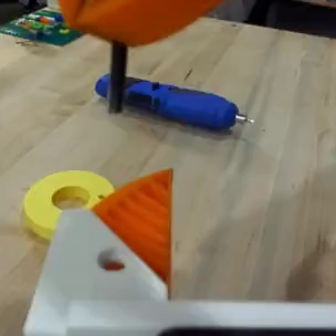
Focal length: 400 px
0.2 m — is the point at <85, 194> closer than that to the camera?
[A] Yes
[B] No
[B]

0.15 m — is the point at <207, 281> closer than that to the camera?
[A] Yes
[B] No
[B]

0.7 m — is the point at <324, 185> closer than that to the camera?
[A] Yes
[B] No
[A]

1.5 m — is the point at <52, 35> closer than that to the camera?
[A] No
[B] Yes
[B]

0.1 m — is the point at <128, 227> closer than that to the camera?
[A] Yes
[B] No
[B]

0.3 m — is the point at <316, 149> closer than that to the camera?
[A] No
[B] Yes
[A]

